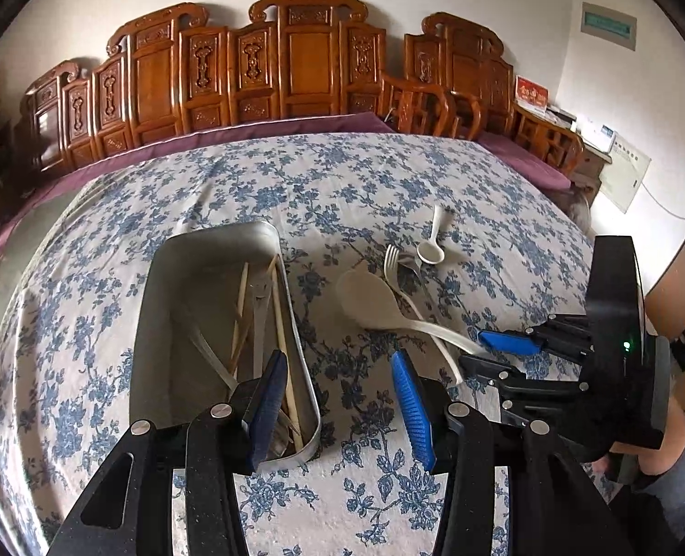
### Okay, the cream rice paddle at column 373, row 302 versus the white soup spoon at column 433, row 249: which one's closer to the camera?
the cream rice paddle

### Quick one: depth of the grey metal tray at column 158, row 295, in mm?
209 mm

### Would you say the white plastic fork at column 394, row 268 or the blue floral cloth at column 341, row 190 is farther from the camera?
the blue floral cloth

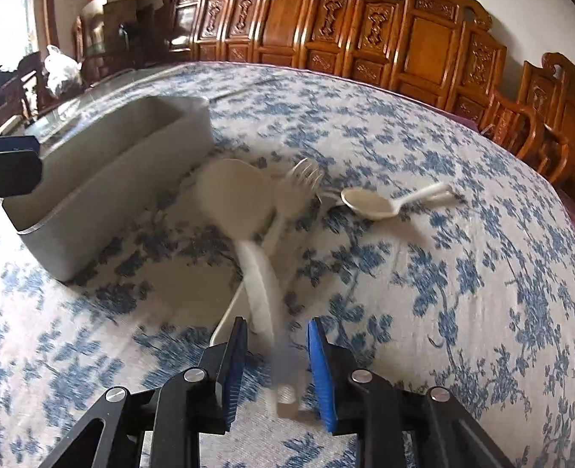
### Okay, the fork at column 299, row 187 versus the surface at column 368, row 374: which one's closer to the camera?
the surface at column 368, row 374

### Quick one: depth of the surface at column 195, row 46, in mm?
1241 mm

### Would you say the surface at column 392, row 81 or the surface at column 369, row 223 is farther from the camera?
the surface at column 392, row 81

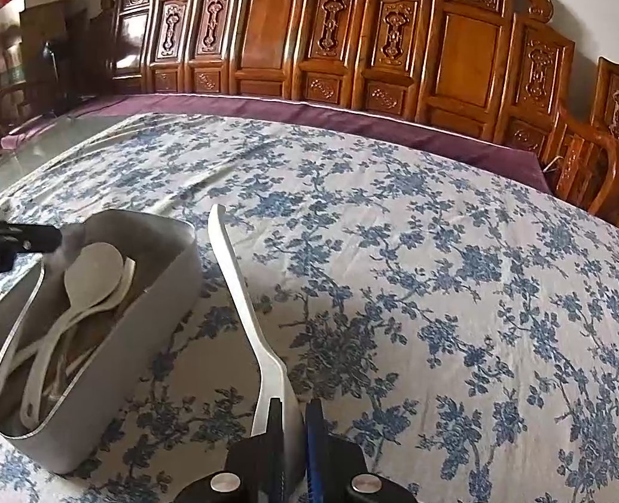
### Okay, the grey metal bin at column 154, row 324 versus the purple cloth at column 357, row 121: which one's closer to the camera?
the grey metal bin

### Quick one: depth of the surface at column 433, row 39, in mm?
1020 mm

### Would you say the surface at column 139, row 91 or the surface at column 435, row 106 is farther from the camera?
the surface at column 139, row 91

